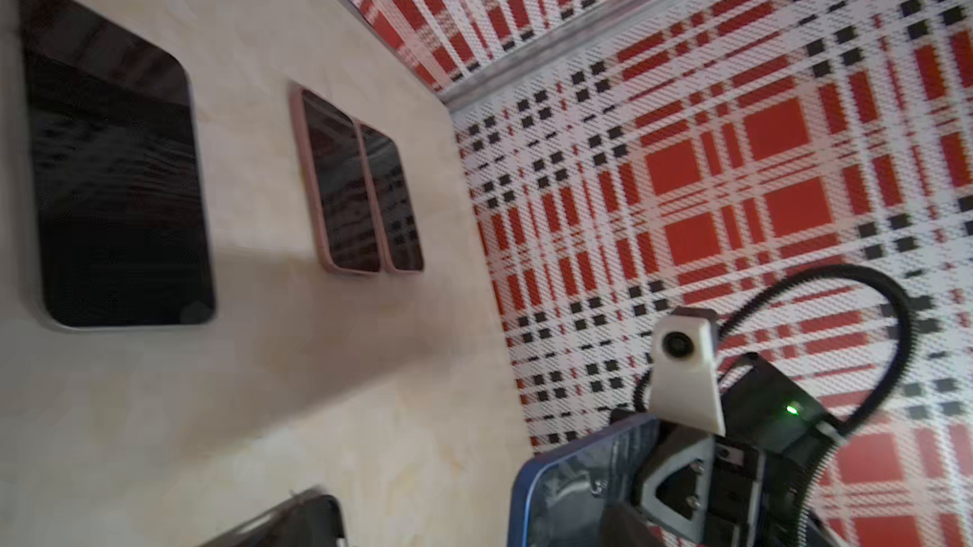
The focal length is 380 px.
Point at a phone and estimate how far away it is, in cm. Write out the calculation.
Pixel: (118, 188)
Edge pixels: (105, 19), (130, 325)
Span in the image = √((130 − 105)² + (325 − 19)²) = 307 px
Real span ≈ 14.2 cm
Depth = focal length × real span / span in the image = 380 × 14.2 / 307 = 17.6 cm
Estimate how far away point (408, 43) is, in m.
0.59
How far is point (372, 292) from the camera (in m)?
0.35
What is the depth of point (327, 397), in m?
0.27
